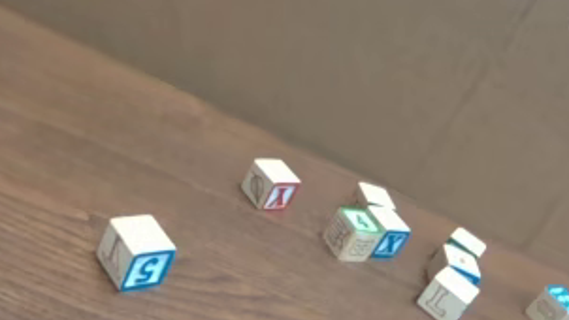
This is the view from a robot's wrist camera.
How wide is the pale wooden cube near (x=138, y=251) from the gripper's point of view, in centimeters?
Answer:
Approx. 3.9 centimeters.
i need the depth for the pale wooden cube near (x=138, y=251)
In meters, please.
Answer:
Approx. 0.337 meters.
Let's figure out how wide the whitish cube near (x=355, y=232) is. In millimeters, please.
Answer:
Approx. 40 millimeters.
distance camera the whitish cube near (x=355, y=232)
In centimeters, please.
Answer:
Approx. 46.9 centimeters.
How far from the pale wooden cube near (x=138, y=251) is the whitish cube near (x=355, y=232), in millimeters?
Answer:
Approx. 191 millimeters.
